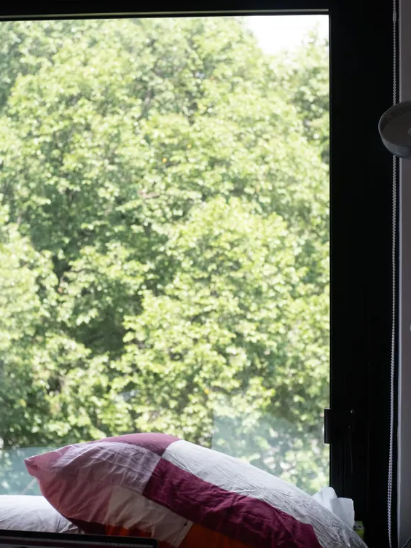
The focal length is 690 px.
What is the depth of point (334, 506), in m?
1.755
